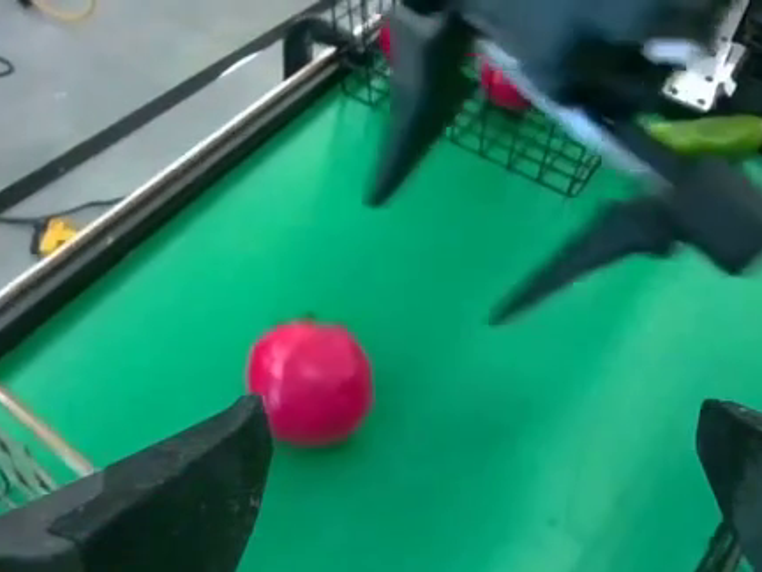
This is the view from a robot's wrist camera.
width (the red tomato at (309,362))	6.3 centimetres
the red tomato at (309,362) observed depth	28.6 centimetres
